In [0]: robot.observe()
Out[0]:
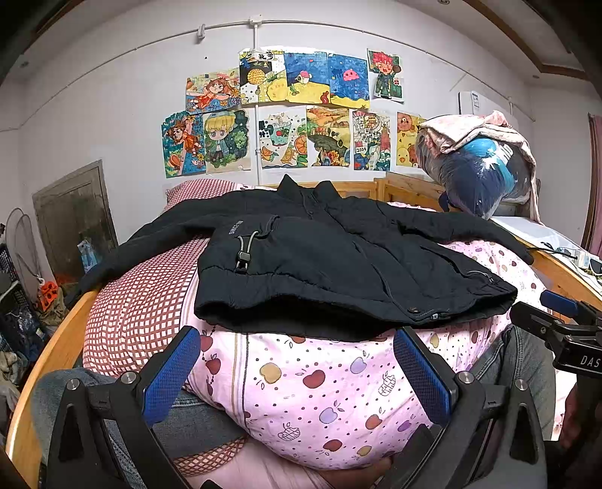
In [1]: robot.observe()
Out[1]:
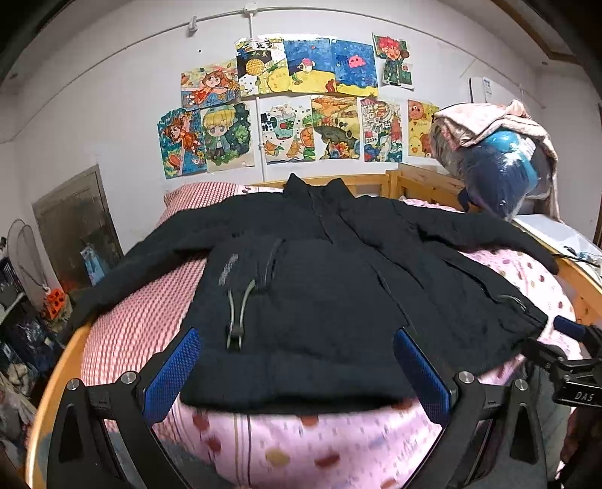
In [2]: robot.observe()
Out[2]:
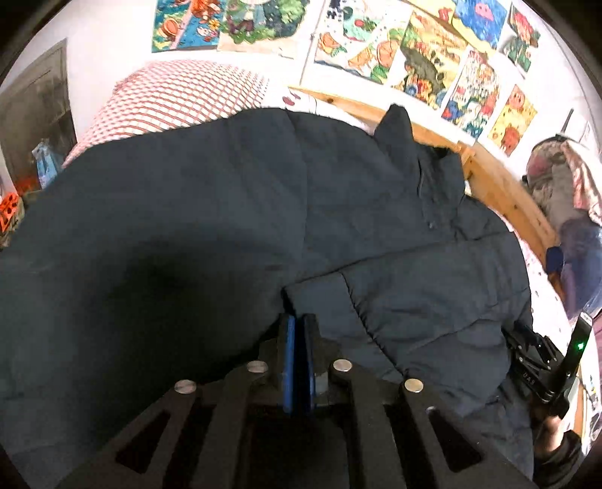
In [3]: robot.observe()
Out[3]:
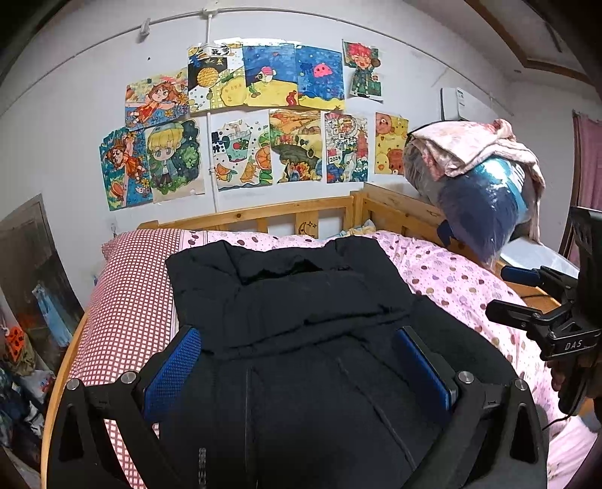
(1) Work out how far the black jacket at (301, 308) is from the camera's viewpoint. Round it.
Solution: 34 centimeters
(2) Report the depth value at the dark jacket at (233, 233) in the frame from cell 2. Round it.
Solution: 14 centimeters
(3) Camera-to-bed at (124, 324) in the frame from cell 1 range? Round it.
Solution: 25 centimeters
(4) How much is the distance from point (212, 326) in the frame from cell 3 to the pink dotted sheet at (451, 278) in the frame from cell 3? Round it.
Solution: 53 centimeters
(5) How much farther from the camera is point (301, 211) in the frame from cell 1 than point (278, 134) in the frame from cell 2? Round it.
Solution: 42 centimeters
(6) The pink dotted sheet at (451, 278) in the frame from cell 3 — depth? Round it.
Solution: 47 centimeters
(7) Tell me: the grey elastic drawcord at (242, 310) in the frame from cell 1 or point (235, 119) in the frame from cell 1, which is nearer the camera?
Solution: the grey elastic drawcord at (242, 310) in the frame from cell 1
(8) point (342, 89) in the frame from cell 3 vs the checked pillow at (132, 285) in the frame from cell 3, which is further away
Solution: point (342, 89) in the frame from cell 3
